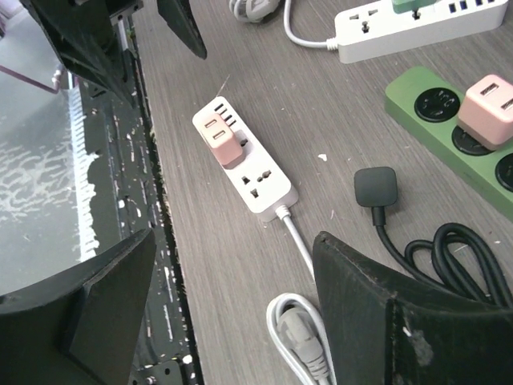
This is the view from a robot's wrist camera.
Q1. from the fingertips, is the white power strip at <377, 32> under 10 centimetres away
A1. No.

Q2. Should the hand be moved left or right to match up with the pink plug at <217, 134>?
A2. Left.

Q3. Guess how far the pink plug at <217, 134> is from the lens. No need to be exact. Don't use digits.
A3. Thirty-four centimetres.

